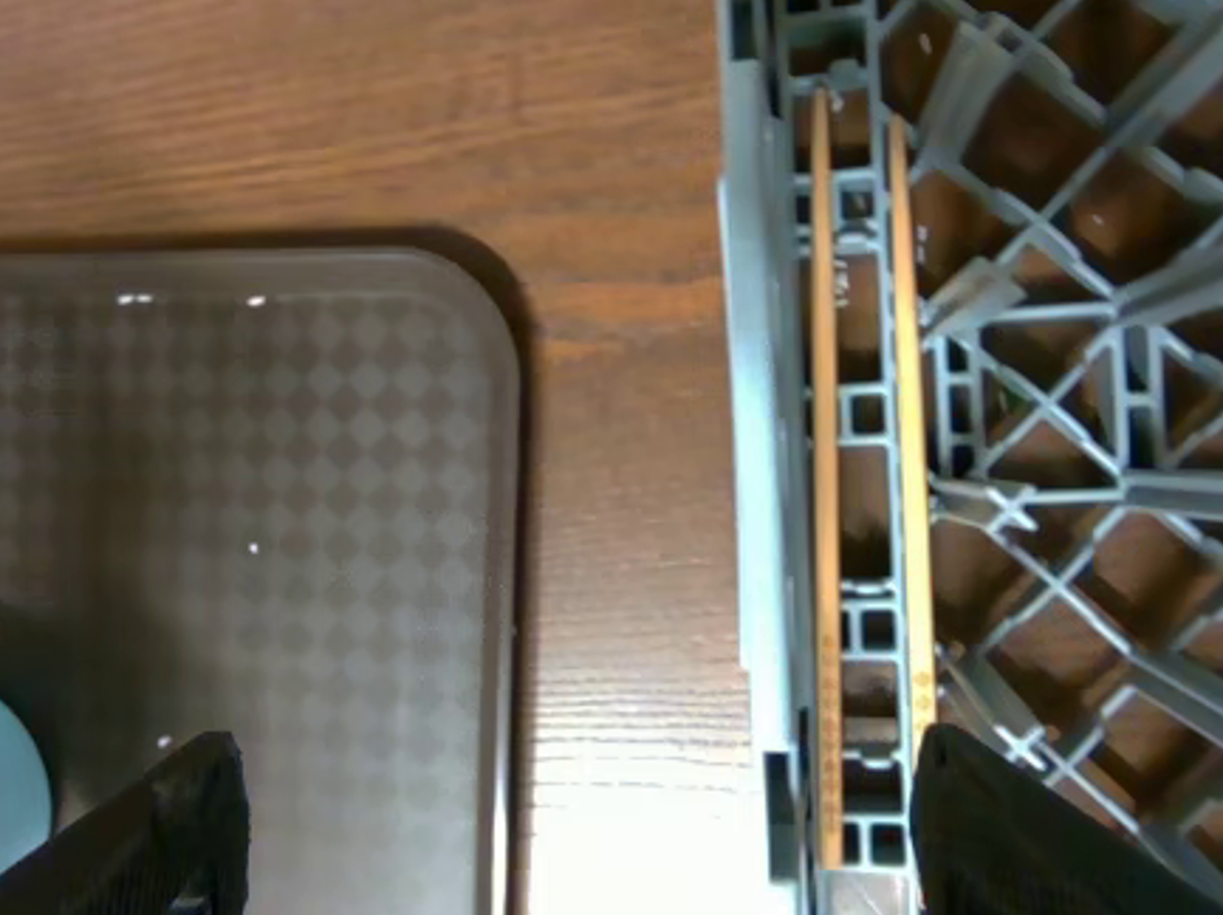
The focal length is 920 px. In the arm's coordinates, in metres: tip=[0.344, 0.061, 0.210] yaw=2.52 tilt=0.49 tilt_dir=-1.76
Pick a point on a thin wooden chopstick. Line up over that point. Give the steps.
Thin wooden chopstick: at (826, 379)
Spot straight below the gripper: (733, 586)
Offset right in the picture ≈ 0.030 m
Offset up in the picture ≈ 0.067 m
Picture right, in the arm's axes = (cos(yaw), sin(yaw)) = (cos(2.52), sin(2.52)) = (-0.813, 0.582)
Picture up, in the arm's axes = (-sin(yaw), cos(yaw)) = (-0.582, -0.813)
Move = offset right · picture right + offset up · picture up = 0.030 · (-0.813, 0.582) + 0.067 · (-0.582, -0.813) = (-0.063, -0.037) m
Goal = tip + move = (0.344, 0.061) + (-0.063, -0.037) = (0.281, 0.024) m
Distance to move = √((-0.063)² + (-0.037)²) = 0.073 m
Lined up before moving (within 0.02 m)? 0.073 ≥ 0.02, so no
